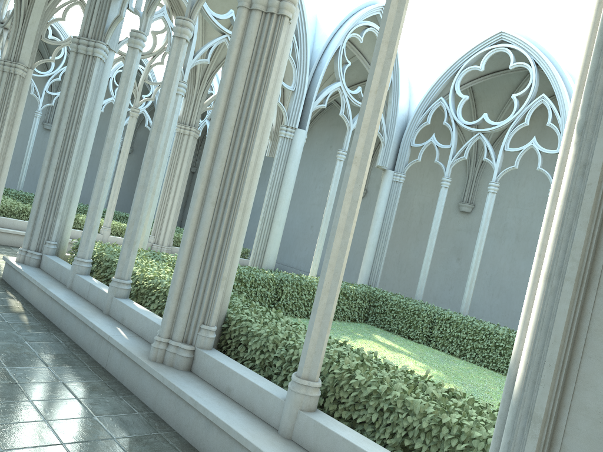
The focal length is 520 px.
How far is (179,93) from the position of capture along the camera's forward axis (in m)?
9.61

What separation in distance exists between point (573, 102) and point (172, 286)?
11.9ft

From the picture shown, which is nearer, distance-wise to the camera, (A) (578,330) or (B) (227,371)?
(A) (578,330)

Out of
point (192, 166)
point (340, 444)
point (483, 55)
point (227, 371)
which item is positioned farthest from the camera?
point (192, 166)

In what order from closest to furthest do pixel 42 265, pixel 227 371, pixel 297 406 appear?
pixel 297 406
pixel 227 371
pixel 42 265

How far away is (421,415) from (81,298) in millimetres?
4879

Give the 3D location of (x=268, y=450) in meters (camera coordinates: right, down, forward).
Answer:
(-0.23, 1.53, 3.56)

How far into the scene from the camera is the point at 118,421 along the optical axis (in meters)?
4.29

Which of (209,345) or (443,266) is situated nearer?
(209,345)

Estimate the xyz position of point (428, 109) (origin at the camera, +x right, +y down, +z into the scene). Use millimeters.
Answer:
(3386, -3104, 13868)

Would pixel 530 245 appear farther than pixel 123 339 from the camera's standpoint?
Yes

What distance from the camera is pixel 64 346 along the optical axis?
585cm

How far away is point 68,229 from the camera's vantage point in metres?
8.60

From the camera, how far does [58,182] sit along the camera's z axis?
8.29 metres

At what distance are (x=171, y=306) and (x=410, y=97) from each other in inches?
471

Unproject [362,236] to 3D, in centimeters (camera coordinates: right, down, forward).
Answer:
(235, 40, 2013)

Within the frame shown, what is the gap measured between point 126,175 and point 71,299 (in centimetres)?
2170

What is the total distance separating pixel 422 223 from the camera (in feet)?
60.1

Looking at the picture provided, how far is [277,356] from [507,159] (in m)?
13.7

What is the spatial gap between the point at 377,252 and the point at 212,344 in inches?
380

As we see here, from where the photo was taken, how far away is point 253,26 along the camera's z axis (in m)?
4.97

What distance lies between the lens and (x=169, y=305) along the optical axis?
16.2 feet

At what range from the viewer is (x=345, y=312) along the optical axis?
12.3 m
